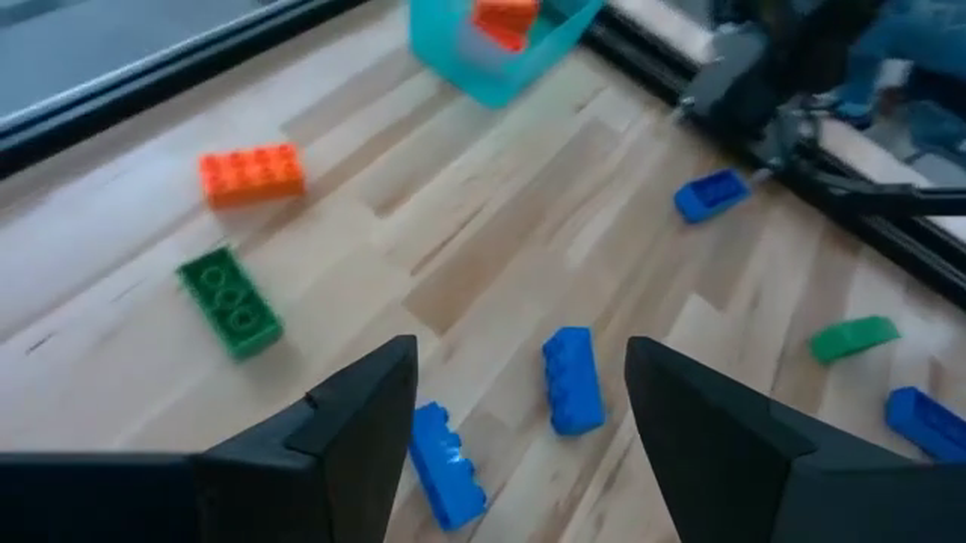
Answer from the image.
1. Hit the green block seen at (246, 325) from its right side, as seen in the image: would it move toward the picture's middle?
No
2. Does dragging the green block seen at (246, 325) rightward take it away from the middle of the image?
No
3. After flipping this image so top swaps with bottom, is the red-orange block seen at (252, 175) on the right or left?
Left
